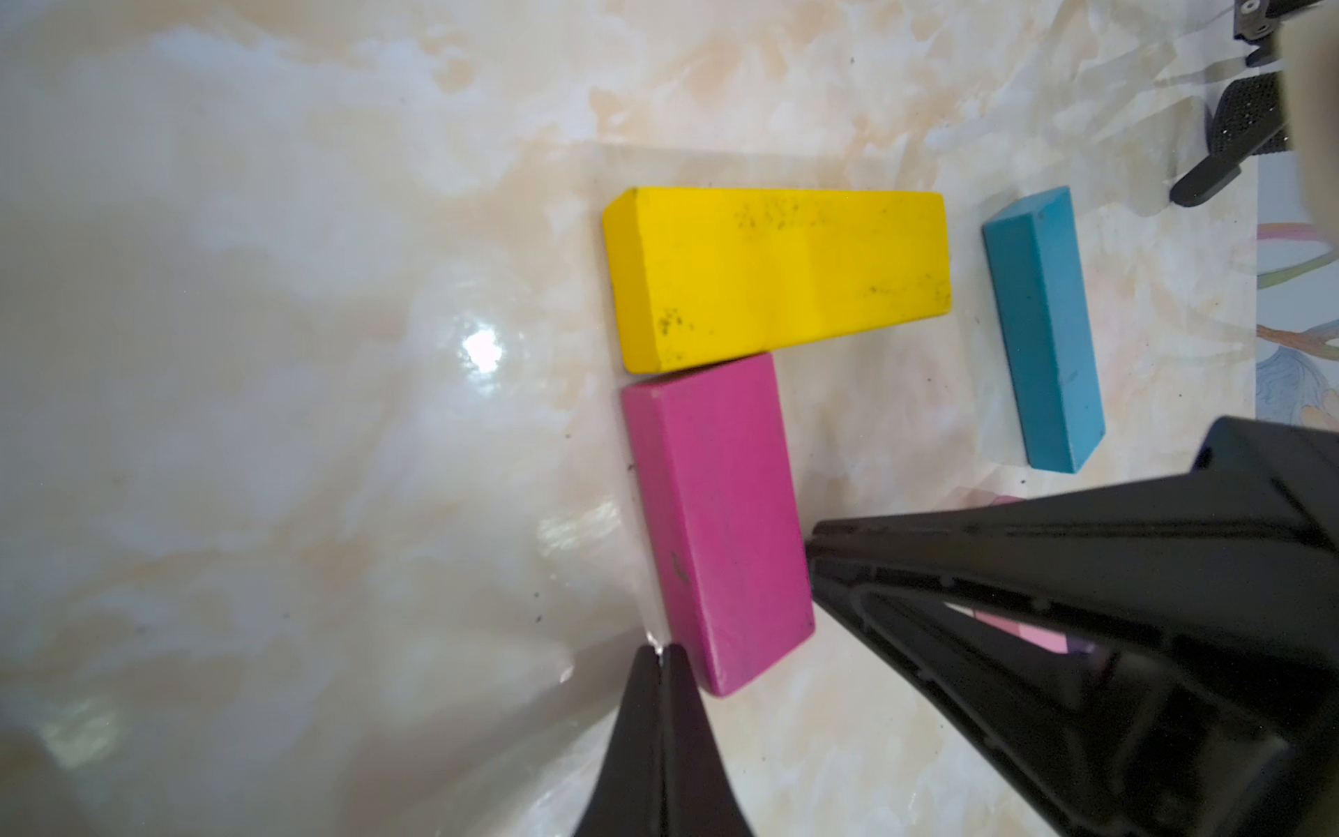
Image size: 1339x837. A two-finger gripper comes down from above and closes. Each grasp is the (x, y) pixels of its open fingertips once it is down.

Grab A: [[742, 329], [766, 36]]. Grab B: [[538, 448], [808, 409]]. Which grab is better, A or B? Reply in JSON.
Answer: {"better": "B", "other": "finger_hits_object"}

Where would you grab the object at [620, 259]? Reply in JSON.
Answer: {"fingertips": [[802, 400], [820, 146]]}

